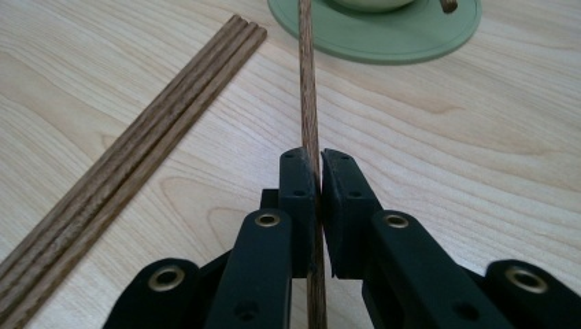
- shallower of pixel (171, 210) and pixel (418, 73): Pixel (171, 210)
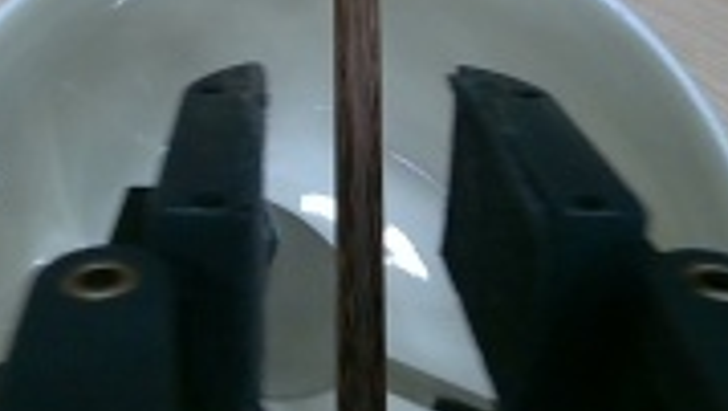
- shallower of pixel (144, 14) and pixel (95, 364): Pixel (95, 364)
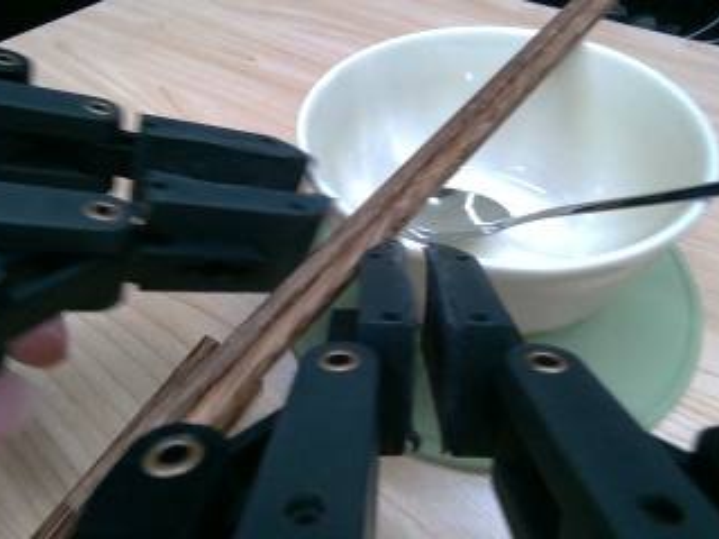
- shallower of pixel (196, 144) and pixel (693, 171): Pixel (196, 144)
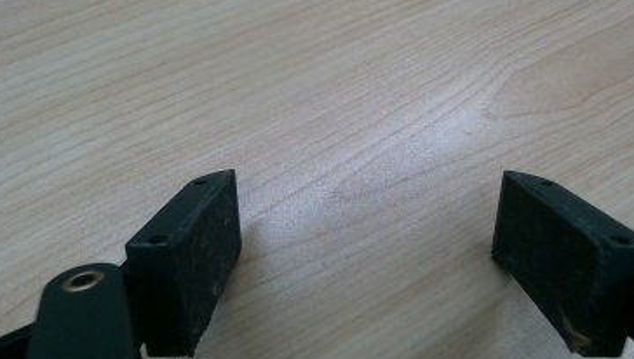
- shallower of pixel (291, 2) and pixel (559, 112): Pixel (559, 112)
